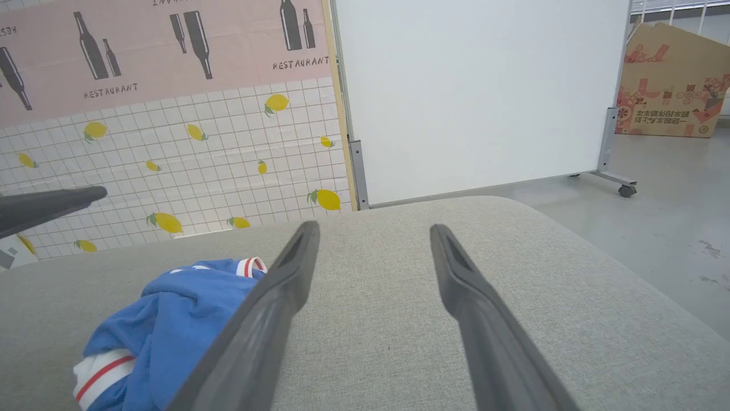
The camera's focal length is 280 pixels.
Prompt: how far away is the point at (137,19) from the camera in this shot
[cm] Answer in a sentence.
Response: It's 75.6cm away.

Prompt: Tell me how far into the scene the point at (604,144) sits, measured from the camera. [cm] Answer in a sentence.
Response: It's about 121.6cm away.

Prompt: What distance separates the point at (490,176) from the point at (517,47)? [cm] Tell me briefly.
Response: Straight line: 51.6cm.

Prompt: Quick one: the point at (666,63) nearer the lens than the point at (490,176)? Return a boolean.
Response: false

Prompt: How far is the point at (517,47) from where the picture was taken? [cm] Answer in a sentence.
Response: Its depth is about 105.0cm.

